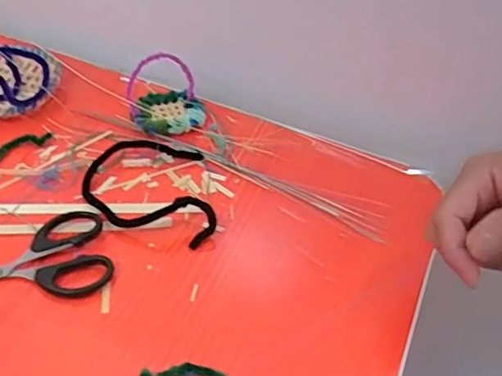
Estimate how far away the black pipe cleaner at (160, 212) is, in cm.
43.7
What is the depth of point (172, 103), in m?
0.474
